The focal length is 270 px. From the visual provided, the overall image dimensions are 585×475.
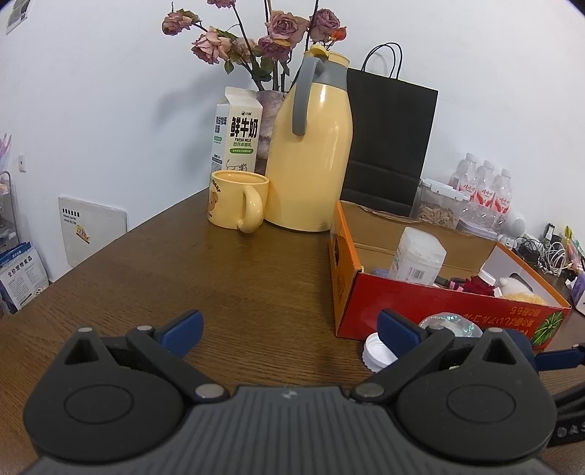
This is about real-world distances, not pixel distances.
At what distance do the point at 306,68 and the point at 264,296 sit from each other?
0.310 metres

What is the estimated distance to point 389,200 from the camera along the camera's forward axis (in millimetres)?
554

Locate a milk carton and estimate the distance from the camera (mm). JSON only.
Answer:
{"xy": [238, 132], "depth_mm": 484}

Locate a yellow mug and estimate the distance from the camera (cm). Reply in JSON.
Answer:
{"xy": [238, 201], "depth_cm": 39.6}

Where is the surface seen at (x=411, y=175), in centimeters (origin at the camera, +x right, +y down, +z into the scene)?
(25.4, -14.6, 52.4)

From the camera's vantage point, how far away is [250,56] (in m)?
0.474

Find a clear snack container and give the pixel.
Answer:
(439,208)

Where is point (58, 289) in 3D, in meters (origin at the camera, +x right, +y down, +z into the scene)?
(-0.244, 0.047, 0.206)

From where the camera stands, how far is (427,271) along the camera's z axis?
246 mm

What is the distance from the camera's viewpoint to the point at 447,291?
0.665 ft

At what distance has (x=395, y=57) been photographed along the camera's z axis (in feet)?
1.717

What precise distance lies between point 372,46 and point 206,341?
0.703 meters

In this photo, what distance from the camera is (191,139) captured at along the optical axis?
2.233 ft

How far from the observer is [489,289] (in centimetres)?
29.8

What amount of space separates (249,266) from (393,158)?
1.273ft

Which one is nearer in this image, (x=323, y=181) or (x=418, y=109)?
(x=323, y=181)

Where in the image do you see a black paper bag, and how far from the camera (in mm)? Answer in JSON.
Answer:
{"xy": [391, 139], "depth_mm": 510}

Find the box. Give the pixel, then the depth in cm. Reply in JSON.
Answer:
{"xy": [439, 303], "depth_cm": 20.9}

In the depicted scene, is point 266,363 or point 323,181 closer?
point 266,363

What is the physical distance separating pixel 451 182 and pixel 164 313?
2.287ft

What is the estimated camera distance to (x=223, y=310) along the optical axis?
246 mm

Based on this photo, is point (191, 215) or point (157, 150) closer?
point (191, 215)

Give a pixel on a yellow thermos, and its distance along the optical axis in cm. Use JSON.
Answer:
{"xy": [311, 157], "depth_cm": 41.1}
